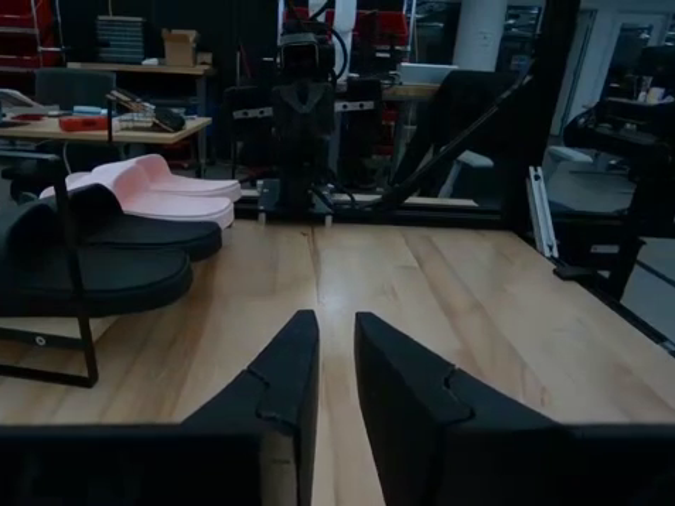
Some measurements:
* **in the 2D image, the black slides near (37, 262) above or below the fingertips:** Above
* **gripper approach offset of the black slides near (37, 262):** 10.0 inches
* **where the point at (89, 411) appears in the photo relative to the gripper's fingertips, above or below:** Below
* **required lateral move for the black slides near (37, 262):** Left
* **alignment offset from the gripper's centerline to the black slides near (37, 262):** Left by 8.8 inches / down by 3.0 inches
